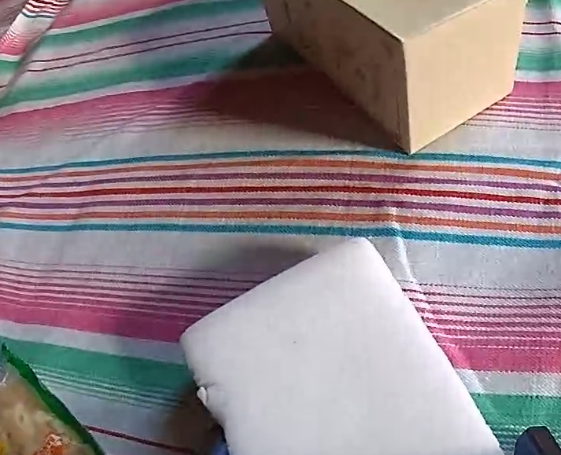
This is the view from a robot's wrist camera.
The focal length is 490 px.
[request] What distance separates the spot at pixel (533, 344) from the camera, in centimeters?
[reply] Somewhere near 11.4 cm.
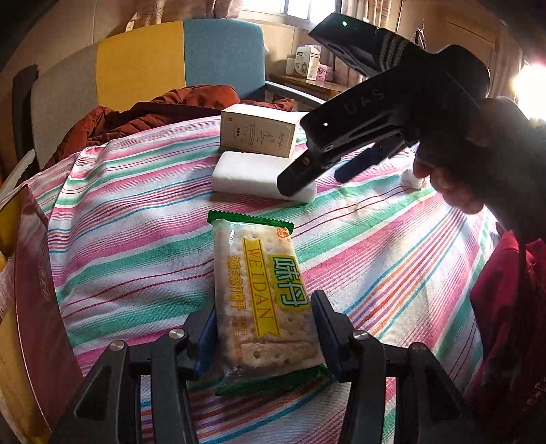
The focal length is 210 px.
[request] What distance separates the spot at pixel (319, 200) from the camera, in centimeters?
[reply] Somewhere near 20.0 cm.
